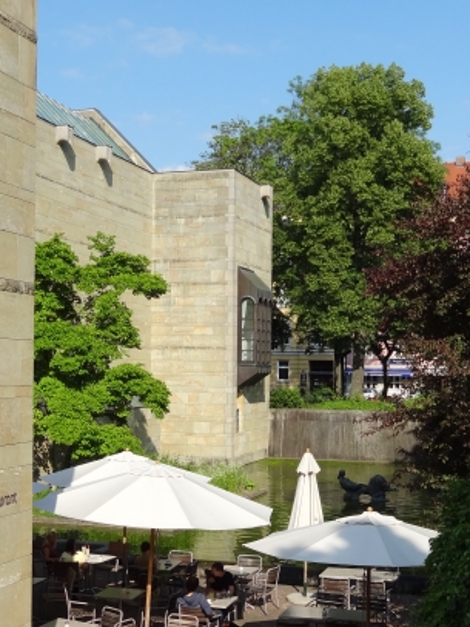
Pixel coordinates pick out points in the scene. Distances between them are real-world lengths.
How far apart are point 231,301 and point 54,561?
2165 centimetres

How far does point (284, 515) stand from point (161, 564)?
392 inches

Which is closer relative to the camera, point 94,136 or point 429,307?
point 429,307

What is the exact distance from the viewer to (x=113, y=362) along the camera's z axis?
31.9m

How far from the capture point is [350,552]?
10521mm

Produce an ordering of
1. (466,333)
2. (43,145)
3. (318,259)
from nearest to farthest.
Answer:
(466,333) → (43,145) → (318,259)

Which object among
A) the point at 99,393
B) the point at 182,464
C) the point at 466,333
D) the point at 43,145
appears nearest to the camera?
the point at 466,333

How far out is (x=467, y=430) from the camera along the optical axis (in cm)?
1245

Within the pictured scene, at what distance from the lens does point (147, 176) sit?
36064 millimetres

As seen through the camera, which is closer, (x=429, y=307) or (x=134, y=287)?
(x=429, y=307)

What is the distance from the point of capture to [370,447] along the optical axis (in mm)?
39314

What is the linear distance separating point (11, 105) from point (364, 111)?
1431 inches

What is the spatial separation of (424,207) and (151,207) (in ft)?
77.0

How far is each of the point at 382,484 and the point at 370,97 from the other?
72.5 feet

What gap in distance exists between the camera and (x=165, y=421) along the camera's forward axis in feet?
118

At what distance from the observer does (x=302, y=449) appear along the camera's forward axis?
4029 cm

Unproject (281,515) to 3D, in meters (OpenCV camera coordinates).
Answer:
(1.28, 5.60, 25.33)

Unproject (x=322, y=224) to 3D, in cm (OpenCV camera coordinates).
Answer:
(412, -417, 4383)

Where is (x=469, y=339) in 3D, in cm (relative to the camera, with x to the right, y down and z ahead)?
(328, 37, 1295)

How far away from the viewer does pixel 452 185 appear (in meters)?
14.2

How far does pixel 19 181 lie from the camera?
370 inches

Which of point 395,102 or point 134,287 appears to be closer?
point 134,287

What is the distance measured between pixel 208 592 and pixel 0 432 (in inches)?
242
